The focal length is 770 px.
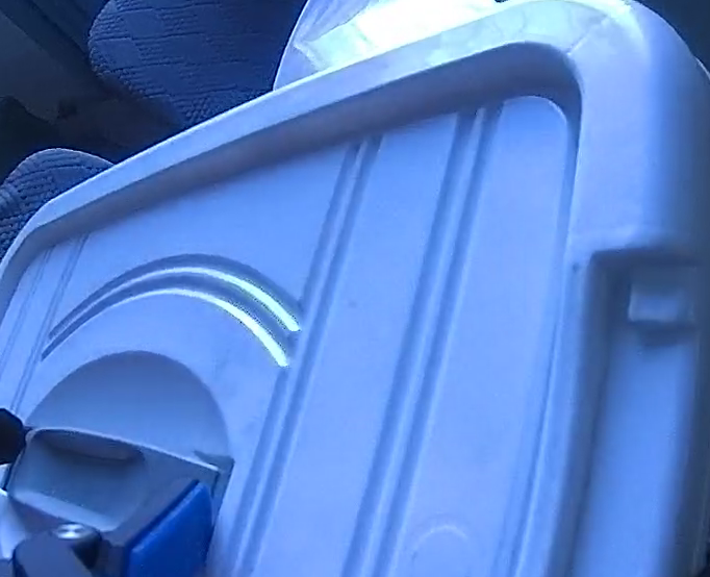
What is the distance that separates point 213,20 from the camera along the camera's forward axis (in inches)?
46.51

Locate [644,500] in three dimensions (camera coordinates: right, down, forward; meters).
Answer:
(0.033, 0.024, 0.082)

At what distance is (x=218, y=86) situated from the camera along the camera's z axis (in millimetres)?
1155

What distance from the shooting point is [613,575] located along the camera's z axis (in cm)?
8.0

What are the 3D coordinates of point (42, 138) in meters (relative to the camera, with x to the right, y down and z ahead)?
(-0.731, -0.353, 1.689)

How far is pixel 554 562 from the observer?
84mm

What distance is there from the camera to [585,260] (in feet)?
0.303

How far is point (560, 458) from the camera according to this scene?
88 mm

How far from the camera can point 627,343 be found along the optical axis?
92 millimetres

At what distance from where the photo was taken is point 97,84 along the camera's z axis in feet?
4.855

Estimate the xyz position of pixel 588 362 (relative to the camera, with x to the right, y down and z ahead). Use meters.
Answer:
(0.028, 0.009, 0.090)

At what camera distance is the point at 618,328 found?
9.2cm
